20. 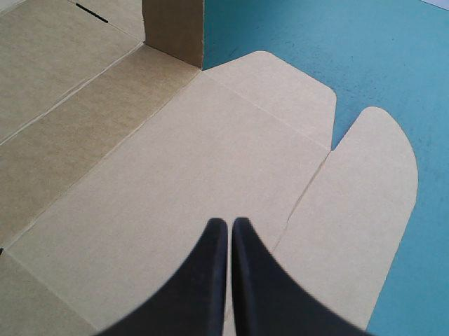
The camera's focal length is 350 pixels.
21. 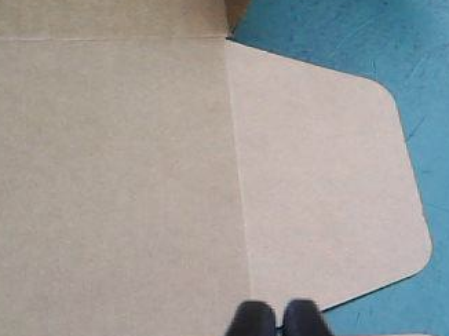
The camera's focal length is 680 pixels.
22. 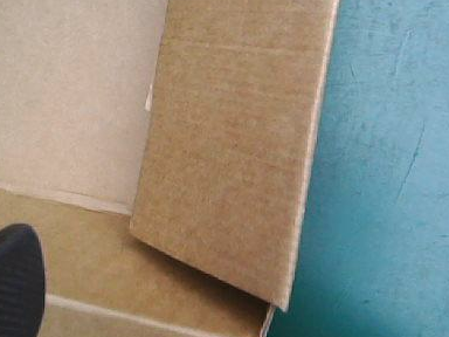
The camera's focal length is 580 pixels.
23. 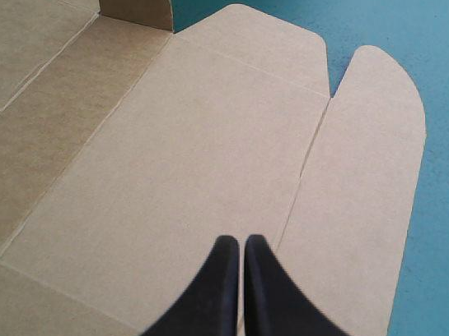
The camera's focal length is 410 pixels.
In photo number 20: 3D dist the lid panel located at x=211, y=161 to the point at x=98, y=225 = 127 mm
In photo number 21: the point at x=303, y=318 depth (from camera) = 109 mm
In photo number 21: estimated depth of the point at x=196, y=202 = 348 mm
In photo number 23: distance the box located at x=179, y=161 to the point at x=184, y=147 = 16 mm
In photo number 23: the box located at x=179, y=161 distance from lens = 363 mm
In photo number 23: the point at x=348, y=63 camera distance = 453 mm
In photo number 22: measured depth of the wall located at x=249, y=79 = 231 mm
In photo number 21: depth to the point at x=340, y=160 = 371 mm
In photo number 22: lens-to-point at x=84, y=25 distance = 332 mm
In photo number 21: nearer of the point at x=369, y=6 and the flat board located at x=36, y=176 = the flat board located at x=36, y=176
